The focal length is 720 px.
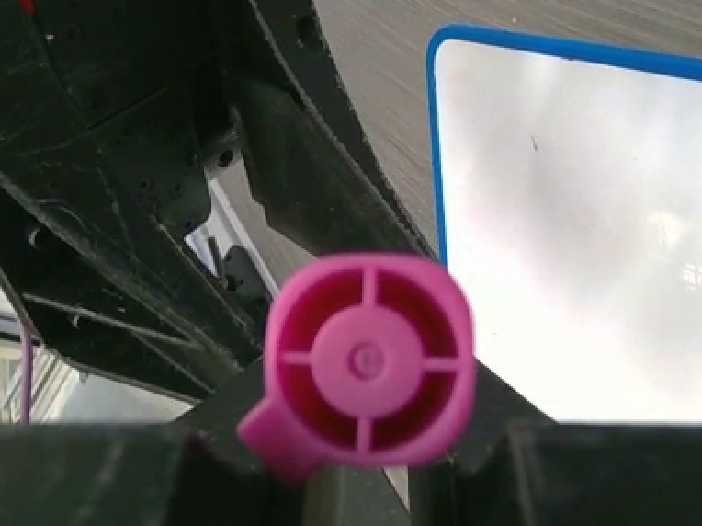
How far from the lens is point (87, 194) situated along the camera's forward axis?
141 mm

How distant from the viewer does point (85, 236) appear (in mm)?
140

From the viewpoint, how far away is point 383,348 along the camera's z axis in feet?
0.208

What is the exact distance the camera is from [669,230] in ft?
0.783

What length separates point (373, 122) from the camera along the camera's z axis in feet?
1.925

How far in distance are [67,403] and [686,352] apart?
779mm

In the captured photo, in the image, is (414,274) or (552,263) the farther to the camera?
(552,263)

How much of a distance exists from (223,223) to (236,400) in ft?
2.146

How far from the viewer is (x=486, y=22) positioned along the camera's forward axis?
0.514 meters

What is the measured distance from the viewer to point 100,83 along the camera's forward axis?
0.164m

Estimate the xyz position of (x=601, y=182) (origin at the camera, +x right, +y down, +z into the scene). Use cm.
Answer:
(9.2, -2.9, 25.9)

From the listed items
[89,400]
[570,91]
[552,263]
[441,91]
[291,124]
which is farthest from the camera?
[89,400]

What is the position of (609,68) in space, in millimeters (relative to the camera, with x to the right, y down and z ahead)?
(89, -66, 238)

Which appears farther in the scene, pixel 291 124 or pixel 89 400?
pixel 89 400

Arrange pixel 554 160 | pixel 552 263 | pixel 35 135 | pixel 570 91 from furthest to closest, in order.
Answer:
pixel 552 263 → pixel 554 160 → pixel 570 91 → pixel 35 135

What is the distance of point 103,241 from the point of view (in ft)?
0.465

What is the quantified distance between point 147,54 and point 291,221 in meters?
0.060

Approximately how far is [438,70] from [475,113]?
2.9 centimetres

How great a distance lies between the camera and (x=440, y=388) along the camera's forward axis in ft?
0.211

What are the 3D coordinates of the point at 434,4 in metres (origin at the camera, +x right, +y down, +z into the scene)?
(0.068, -0.209, 0.568)

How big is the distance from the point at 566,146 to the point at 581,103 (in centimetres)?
1.9

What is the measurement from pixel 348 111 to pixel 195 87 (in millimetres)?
43

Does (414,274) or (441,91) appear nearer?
(414,274)
